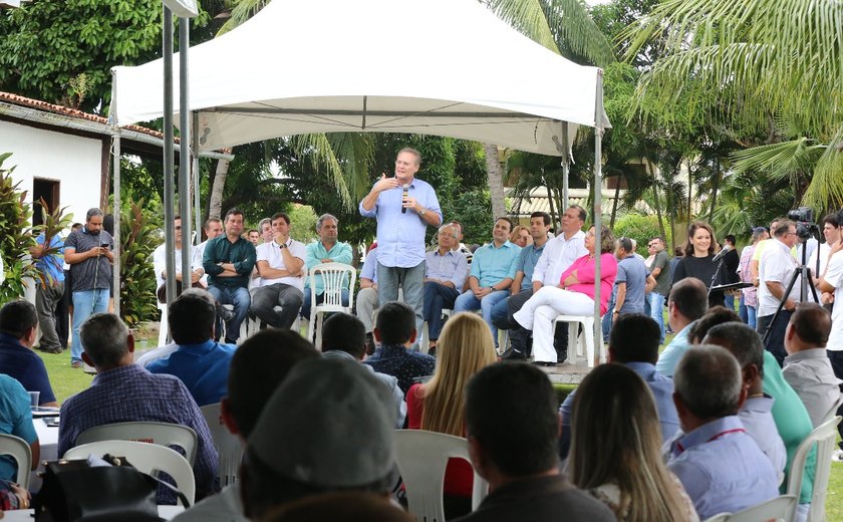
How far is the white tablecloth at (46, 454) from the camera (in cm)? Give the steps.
Edges: (39, 418), (35, 492)
Real size ~ 31.2 cm
Size in the image = sqrt((39 - 35)**2 + (492 - 418)**2) = 74 px
Focal length ~ 1040 px
Distance from the camera = focal length * real size / size in the image = 1040 * 31.2 / 74 = 438.5 cm
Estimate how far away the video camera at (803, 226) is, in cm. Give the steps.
Edges: (798, 206), (808, 239)
Real size ~ 31.9 cm
Size in the image = sqrt((808 - 798)**2 + (239 - 206)**2) = 34 px
Distance from the camera = focal length * real size / size in the image = 1040 * 31.9 / 34 = 975.8 cm
